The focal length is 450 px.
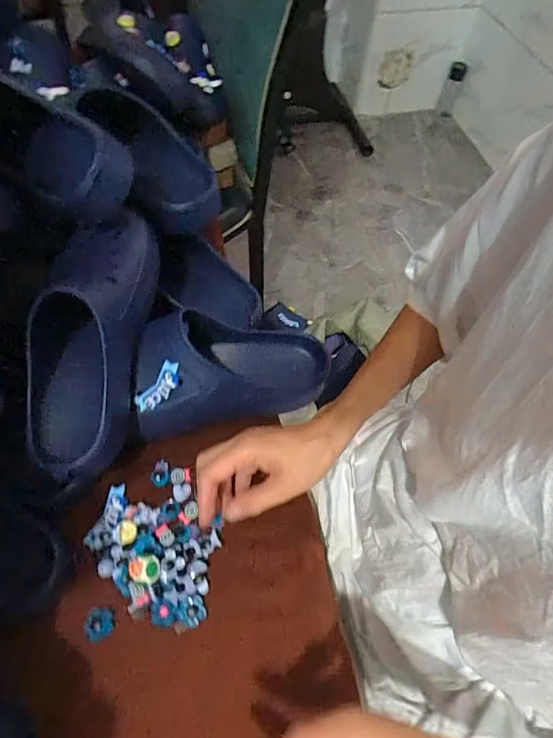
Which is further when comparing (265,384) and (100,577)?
(265,384)

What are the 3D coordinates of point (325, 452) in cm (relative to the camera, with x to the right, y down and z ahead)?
(4.1, 6.9, 36.9)

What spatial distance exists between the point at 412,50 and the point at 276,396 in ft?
6.105

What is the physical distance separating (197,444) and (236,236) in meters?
0.612

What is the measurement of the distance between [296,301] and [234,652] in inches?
45.74

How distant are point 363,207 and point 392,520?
1438mm

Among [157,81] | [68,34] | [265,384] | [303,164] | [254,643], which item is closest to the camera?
[254,643]

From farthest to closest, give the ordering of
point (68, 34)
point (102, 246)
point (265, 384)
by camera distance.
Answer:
point (68, 34) > point (265, 384) > point (102, 246)

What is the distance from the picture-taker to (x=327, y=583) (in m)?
0.433

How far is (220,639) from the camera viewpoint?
1.341 feet

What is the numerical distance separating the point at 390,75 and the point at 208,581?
203.7 centimetres

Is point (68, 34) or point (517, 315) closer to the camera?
point (517, 315)

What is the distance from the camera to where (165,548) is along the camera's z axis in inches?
17.11

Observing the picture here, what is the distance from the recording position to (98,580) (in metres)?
0.423

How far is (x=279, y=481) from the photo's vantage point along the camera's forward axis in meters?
0.366

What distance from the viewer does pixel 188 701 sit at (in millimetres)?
388

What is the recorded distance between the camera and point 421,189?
174.3 cm

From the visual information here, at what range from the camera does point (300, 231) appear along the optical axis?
5.336 ft

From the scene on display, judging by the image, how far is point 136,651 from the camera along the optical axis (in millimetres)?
398

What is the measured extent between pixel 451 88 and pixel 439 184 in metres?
0.494

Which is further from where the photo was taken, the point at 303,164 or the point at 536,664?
the point at 303,164

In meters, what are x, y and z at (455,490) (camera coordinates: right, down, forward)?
(0.122, 0.082, 0.303)

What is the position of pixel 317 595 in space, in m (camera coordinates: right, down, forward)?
(0.039, 0.217, 0.426)
